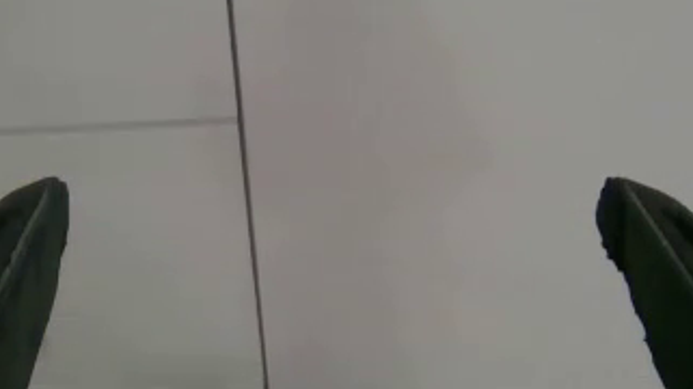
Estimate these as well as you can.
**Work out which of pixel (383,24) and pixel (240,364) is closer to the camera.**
Pixel (383,24)

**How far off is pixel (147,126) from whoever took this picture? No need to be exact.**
12 inches

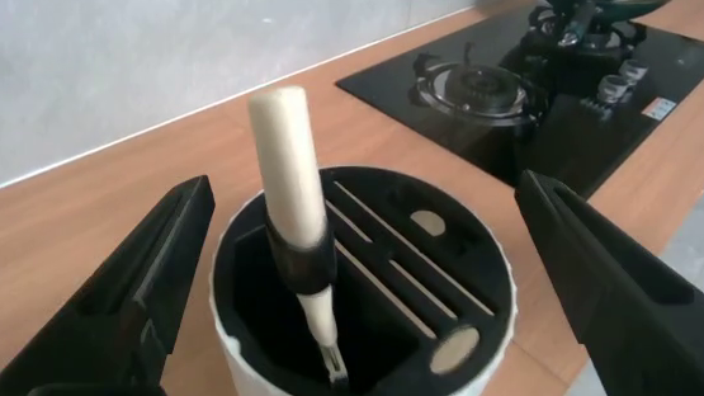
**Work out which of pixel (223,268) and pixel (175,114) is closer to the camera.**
Pixel (223,268)

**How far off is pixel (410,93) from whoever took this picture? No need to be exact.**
27 inches

